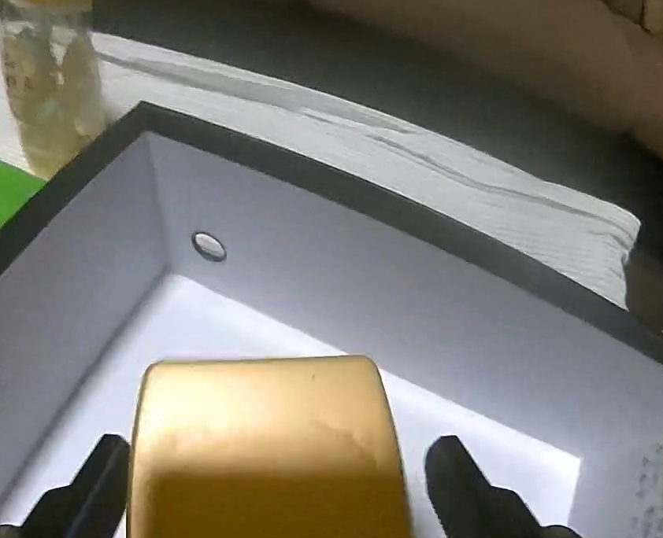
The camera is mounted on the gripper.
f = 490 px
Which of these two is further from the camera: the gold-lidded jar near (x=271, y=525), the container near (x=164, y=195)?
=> container
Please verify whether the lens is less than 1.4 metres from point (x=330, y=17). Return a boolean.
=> true
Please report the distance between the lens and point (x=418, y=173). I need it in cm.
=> 34.7
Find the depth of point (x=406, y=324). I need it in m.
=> 0.223
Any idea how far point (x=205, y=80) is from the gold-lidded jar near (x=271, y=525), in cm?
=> 37.2
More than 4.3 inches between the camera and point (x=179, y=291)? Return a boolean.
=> true
